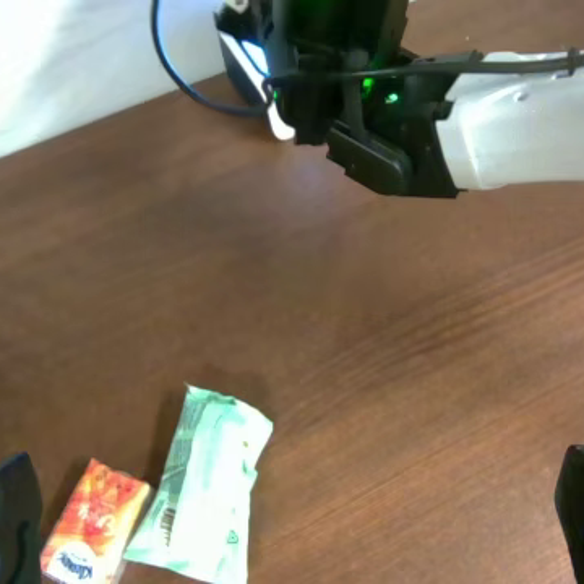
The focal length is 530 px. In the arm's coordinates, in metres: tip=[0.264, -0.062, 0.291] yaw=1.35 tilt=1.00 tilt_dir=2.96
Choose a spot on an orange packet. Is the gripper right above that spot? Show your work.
Orange packet: pixel (81, 553)
Spot straight below the gripper: (330, 575)
Offset right in the picture ≈ -0.160 m
Offset up in the picture ≈ 0.010 m
Picture right, in the arm's axes = (cos(yaw), sin(yaw)) = (cos(1.35), sin(1.35)) = (0.219, 0.976)
Picture up, in the arm's axes = (-sin(yaw), cos(yaw)) = (-0.976, 0.219)
Move = offset right · picture right + offset up · picture up = -0.160 · (0.219, 0.976) + 0.010 · (-0.976, 0.219) = (-0.045, -0.154) m
New position = tip + move = (0.264, -0.062) + (-0.045, -0.154) = (0.219, -0.216) m
Length of the move = √((-0.045)² + (-0.154)²) = 0.160 m
Lined up (within 0.02 m)? 0.160 ≥ 0.02, so no
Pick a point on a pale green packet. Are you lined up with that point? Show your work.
Pale green packet: pixel (190, 541)
Spot straight below the gripper: (330, 575)
Offset right in the picture ≈ -0.089 m
Offset up in the picture ≈ 0.018 m
Picture right, in the arm's axes = (cos(yaw), sin(yaw)) = (cos(1.35), sin(1.35)) = (0.219, 0.976)
Picture up, in the arm's axes = (-sin(yaw), cos(yaw)) = (-0.976, 0.219)
Move = offset right · picture right + offset up · picture up = -0.089 · (0.219, 0.976) + 0.018 · (-0.976, 0.219) = (-0.037, -0.083) m
New position = tip + move = (0.264, -0.062) + (-0.037, -0.083) = (0.227, -0.145) m
Length of the move = √((-0.037)² + (-0.083)²) = 0.091 m
Lined up (within 0.02 m)? 0.091 ≥ 0.02, so no
